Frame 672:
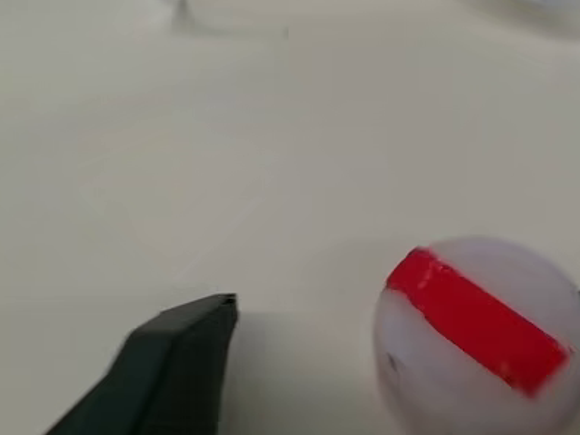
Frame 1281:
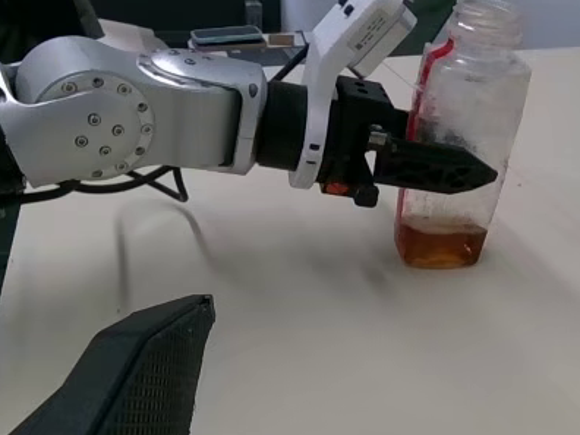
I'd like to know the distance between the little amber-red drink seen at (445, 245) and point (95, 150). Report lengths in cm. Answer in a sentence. Going straight from the little amber-red drink seen at (445, 245) to point (95, 150) covers 21.1 centimeters.
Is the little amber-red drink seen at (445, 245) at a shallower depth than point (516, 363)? No.
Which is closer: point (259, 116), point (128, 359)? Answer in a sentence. Point (259, 116) and point (128, 359) differ in depth, and the closer of them is point (128, 359).
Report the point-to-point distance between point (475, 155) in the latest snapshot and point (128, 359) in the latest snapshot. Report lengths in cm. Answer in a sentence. A string stretched from point (475, 155) in the latest snapshot to point (128, 359) in the latest snapshot would measure 29.8 centimeters.
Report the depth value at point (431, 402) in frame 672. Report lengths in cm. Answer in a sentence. The z-distance from the camera to point (431, 402) in frame 672 is 8.3 centimeters.
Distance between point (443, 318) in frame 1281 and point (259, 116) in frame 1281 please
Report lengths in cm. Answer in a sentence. Between point (443, 318) in frame 1281 and point (259, 116) in frame 1281, the distance is 15.3 centimeters.
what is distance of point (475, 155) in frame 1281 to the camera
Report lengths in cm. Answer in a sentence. The photo places point (475, 155) in frame 1281 at a depth of 33.5 centimeters.
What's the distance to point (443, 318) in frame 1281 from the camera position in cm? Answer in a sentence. The range from the camera to point (443, 318) in frame 1281 is 32.0 centimeters.
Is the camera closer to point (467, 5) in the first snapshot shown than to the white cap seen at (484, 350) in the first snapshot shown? No.
